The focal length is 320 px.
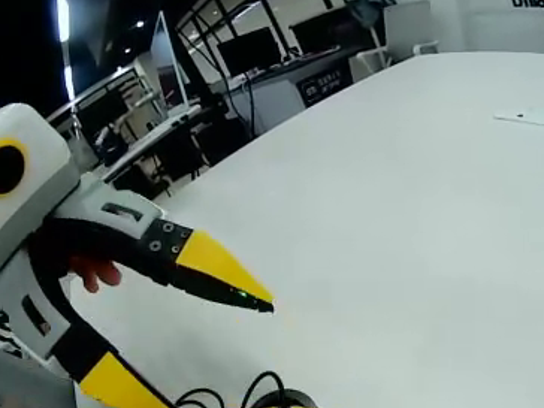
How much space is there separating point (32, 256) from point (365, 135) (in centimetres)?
42.0

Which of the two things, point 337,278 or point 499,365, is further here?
point 337,278

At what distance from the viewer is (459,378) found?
0.12 m

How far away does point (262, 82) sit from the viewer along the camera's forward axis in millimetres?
2158

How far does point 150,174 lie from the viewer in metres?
3.71

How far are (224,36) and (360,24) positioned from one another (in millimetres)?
3011

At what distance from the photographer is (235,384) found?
6.86 inches

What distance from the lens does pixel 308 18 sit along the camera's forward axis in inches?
121.15

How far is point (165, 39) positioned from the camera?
650 mm

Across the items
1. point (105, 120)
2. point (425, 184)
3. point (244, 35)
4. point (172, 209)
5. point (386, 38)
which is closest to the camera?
point (425, 184)

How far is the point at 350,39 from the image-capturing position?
232.8 cm

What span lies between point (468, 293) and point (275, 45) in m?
2.97

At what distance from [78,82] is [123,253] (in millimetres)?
5547

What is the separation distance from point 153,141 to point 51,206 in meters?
0.53

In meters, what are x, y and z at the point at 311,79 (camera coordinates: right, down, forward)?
(0.268, -0.873, 2.084)

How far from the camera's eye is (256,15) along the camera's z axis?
3959 mm

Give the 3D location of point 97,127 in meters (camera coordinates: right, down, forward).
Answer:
(-1.919, -0.926, 3.104)

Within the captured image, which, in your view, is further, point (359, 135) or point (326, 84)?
point (326, 84)

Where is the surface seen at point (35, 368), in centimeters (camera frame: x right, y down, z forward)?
(-24.6, 15.4, 22.3)

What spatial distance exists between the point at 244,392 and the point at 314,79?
218.8 cm

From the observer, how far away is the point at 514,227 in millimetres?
181

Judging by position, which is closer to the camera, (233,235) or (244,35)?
(233,235)

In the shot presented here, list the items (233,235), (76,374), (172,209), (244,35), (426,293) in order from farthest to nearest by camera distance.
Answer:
(244,35)
(172,209)
(233,235)
(426,293)
(76,374)
